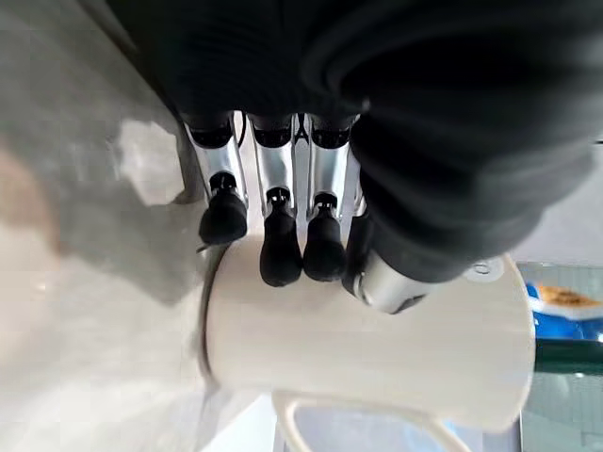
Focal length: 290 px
Prompt: How much distance separates the camera from the spot at x=58, y=418 (centimetres)? No need to be exact. Write numbers in words.
Response: eight centimetres

Prompt: Between the spot at x=31, y=433 and the spot at x=154, y=422, which is at greater depth?
Response: the spot at x=154, y=422

Prompt: The spot at x=285, y=68 is how far from the camera (centimetres)? No need to be exact. Write numbers in words.
Response: six centimetres

